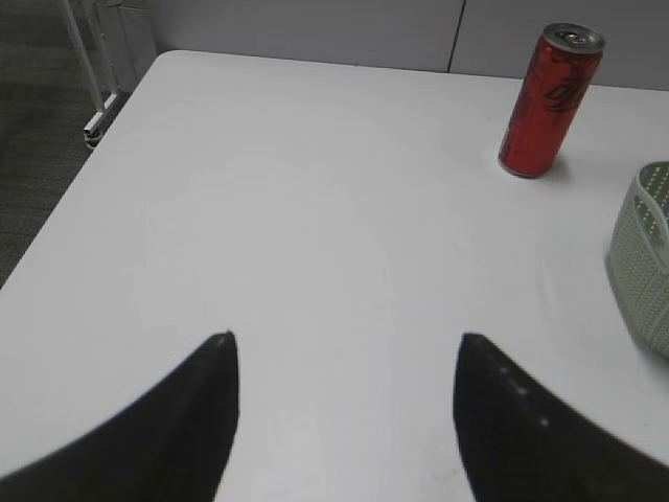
sideways offset of the basket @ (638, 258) from fingertips (inches): right 9
the basket ahead of fingertips along the gripper's pointing direction (inches): 11
